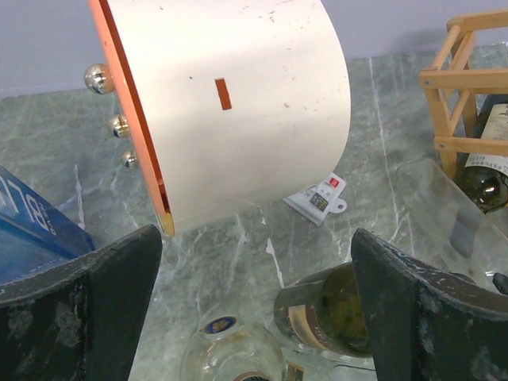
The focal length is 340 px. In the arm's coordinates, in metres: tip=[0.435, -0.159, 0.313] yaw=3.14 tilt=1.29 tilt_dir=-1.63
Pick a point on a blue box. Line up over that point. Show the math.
Blue box: at (6, 237)
Going straight down, the gripper lands at: (212, 298)
Gap right in the picture ≈ -0.141 m
Gap up in the picture ≈ 0.012 m
Picture right, in the arm's axes = (cos(yaw), sin(yaw)) = (cos(3.14), sin(3.14)) = (-1.000, 0.002)
Picture up, in the arm's axes = (-sin(yaw), cos(yaw)) = (-0.002, -1.000)
Move = gap right · picture right + gap up · picture up = -0.141 · (-1.000, 0.002) + 0.012 · (-0.002, -1.000) = (0.141, -0.012) m
Target = tip + move = (0.435, -0.159) + (0.141, -0.012) = (0.576, -0.171) m
Length of the move = √(0.141² + (-0.012)²) = 0.142 m
Lined up before the move (within 0.02 m)? 0.142 ≥ 0.02, so no
